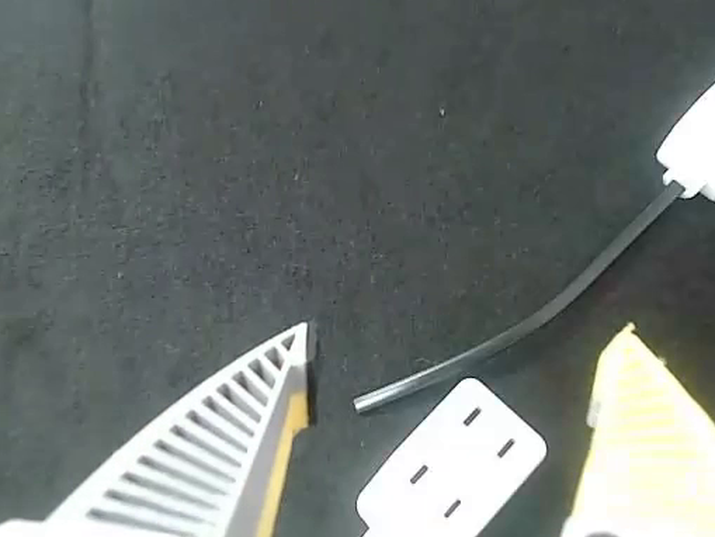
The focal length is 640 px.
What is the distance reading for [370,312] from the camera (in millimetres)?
216

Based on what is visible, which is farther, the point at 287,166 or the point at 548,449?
the point at 287,166

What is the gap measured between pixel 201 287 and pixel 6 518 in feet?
0.30

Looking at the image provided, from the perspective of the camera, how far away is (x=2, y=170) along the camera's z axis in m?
0.25

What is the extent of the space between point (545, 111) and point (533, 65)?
0.02 meters

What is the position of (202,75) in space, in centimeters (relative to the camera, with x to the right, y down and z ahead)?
(-6.3, -7.9, 25.6)

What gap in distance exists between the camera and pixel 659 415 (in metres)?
0.10

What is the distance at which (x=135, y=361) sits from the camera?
0.707ft

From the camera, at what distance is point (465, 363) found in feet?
0.68

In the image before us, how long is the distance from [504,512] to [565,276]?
0.08m

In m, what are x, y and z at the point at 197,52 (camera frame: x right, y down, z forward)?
(-0.066, -0.089, 0.260)

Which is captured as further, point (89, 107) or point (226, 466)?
point (89, 107)

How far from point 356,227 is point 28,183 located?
12.8 cm

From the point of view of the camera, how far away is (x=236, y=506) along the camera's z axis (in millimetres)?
84

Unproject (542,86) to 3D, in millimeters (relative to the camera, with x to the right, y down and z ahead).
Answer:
(71, -70, 244)

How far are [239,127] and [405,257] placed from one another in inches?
3.32

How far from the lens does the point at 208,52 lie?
26.0 centimetres

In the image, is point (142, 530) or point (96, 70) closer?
point (142, 530)

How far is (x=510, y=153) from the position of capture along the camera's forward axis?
0.768 ft

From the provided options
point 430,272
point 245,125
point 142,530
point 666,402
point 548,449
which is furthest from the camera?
point 245,125

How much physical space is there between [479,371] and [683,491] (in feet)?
0.40

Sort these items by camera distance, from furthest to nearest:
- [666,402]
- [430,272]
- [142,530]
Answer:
[430,272] → [666,402] → [142,530]

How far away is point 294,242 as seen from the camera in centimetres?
22.7
